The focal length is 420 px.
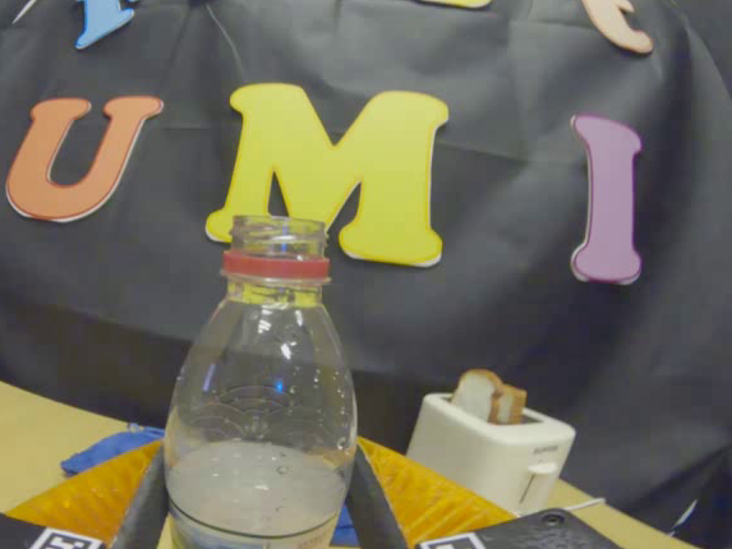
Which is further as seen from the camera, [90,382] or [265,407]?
[90,382]

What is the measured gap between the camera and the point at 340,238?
2.003ft

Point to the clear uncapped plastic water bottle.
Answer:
[262,430]

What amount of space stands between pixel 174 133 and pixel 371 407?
624 millimetres

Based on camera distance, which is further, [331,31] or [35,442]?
[331,31]

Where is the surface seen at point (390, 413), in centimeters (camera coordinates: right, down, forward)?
(4.6, 23.7, 60.0)

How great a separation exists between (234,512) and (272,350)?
56 mm

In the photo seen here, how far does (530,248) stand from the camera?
0.60 meters

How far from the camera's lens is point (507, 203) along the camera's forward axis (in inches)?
23.96

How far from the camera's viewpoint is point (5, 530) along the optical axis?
46mm

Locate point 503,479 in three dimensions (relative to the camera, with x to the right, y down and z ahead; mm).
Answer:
(155, 233, 360)

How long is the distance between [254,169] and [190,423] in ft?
1.92

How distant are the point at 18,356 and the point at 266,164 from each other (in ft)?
2.11

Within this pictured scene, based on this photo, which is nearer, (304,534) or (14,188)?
(304,534)

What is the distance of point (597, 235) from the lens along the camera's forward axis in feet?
1.92

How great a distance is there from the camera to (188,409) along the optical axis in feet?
0.34

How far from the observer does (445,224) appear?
0.61 metres

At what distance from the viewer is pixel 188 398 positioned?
106 millimetres
